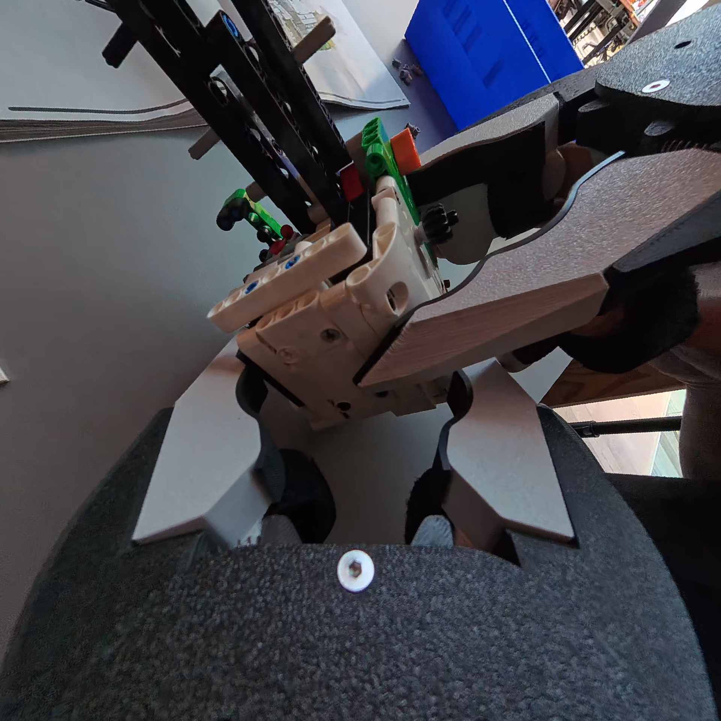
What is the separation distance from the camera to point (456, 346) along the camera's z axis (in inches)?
3.15

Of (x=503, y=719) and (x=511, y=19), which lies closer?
(x=503, y=719)

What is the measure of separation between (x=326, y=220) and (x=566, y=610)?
4.74 inches

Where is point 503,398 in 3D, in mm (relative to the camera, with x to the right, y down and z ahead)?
(44, 12, 93)

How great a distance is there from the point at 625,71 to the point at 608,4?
185.17 inches

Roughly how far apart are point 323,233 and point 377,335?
4.4 centimetres

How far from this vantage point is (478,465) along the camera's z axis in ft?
0.24

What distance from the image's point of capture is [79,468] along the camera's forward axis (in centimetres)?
13.3

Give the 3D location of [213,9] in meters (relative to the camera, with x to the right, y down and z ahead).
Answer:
(-0.108, -0.259, 0.223)

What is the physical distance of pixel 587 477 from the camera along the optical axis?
69 millimetres

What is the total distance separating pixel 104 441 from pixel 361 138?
6.74 inches

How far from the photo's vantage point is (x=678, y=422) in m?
0.52

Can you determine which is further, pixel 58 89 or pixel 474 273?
pixel 58 89

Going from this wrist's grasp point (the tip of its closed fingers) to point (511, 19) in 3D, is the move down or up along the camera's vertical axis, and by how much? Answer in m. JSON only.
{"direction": "up", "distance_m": 0.339}

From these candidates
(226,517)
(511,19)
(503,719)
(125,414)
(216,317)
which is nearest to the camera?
(503,719)

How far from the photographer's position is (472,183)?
0.13 m

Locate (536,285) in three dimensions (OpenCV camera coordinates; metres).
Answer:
(0.042, -0.018, 0.072)

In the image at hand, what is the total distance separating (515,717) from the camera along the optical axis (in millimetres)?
37

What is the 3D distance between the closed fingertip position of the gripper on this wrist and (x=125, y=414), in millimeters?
121

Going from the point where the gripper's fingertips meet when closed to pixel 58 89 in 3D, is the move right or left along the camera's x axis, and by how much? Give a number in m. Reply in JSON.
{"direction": "left", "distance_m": 0.165}

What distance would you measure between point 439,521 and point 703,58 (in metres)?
0.14

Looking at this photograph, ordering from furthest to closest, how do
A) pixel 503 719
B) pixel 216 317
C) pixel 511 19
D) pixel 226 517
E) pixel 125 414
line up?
pixel 511 19, pixel 125 414, pixel 216 317, pixel 226 517, pixel 503 719

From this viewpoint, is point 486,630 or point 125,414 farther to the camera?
point 125,414

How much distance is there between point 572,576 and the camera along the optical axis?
0.173 feet

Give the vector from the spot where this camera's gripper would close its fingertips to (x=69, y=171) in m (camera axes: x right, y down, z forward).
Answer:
(-0.157, -0.087, 0.010)

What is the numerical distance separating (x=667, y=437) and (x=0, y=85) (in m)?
3.57

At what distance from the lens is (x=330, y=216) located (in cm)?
10.8
